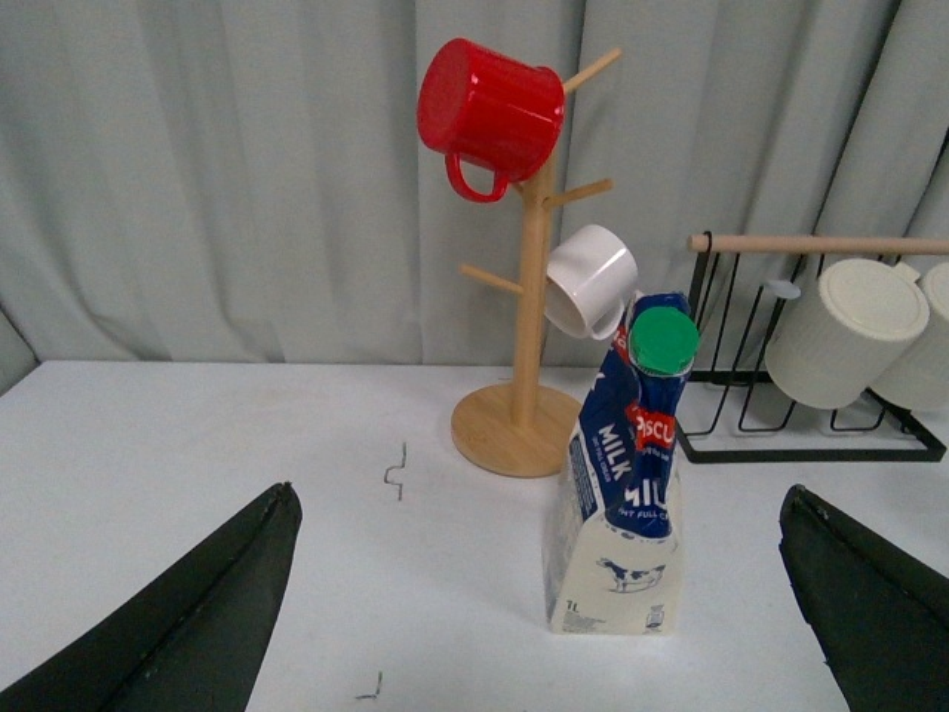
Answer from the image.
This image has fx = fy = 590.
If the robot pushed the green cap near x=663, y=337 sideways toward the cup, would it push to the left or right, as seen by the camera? left
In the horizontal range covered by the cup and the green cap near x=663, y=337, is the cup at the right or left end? left
